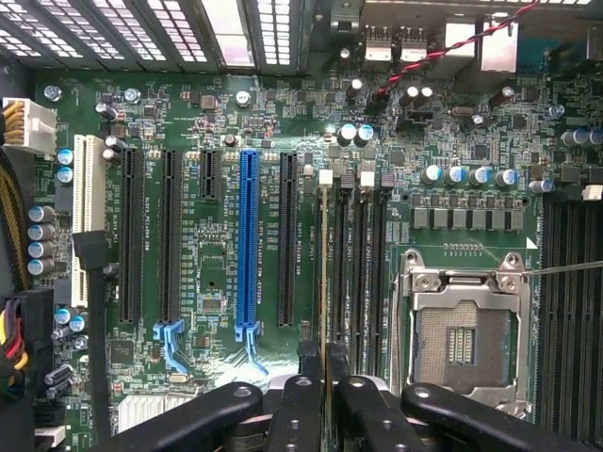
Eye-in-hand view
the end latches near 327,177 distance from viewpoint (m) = 0.180
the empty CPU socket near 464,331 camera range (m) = 0.200
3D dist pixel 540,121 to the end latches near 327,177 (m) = 0.126
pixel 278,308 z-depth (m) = 0.195
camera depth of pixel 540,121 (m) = 0.202
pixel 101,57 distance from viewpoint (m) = 0.181
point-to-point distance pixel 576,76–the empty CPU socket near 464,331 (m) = 0.152
